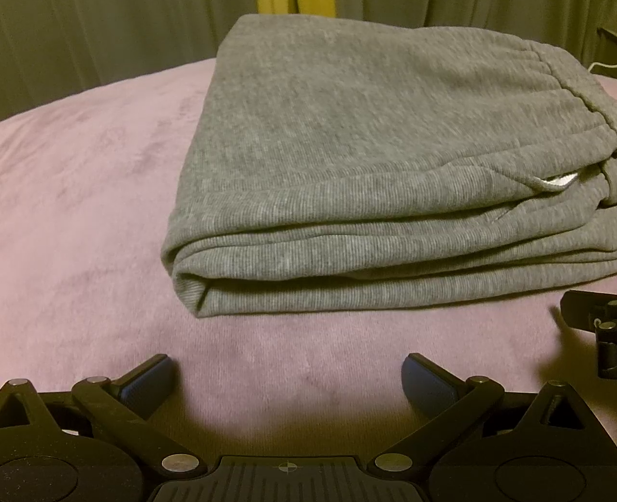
For the log: distance between pixel (475,116) and pixel (295,259) (millimeters)? Roughly is fine. Answer: My estimate is 141 mm.
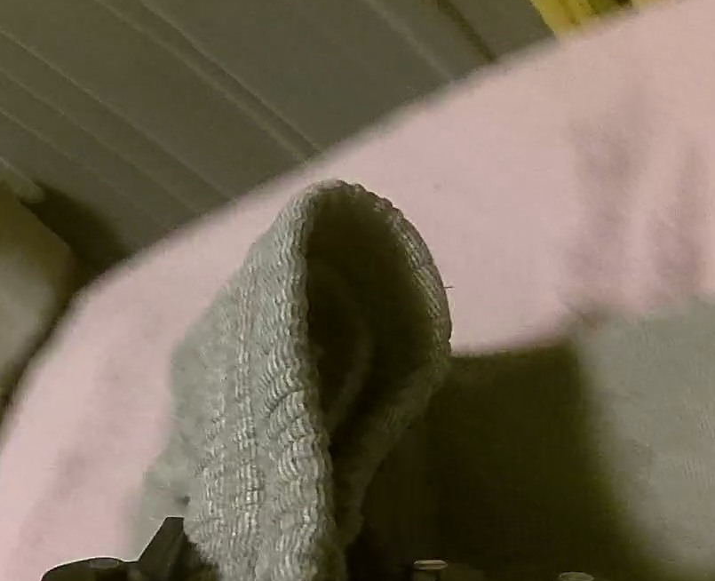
For the log: distance between pixel (613,515) and pixel (615,537) (millimeters)? Roughly is fine. Answer: My estimate is 6 mm.
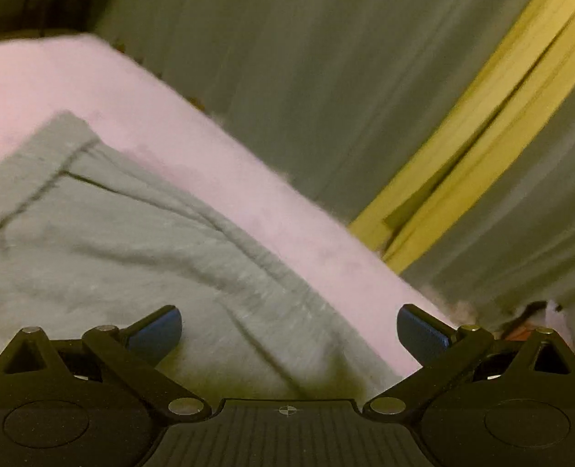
For the log: distance between pixel (352,98) and pixel (409,419) (millimeters)? Roughly is fine. Answer: My estimate is 876 mm.
